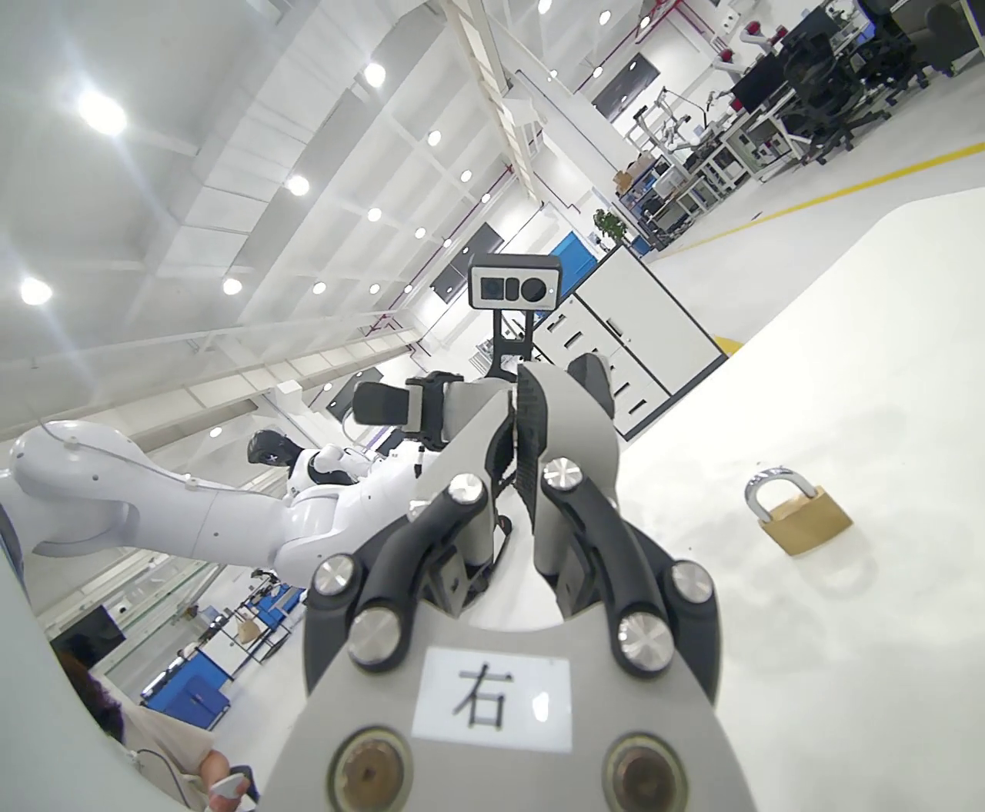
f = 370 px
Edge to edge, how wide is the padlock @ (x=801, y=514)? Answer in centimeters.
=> Just about 4.3 cm.
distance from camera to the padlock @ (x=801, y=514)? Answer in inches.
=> That's 8.6 in.
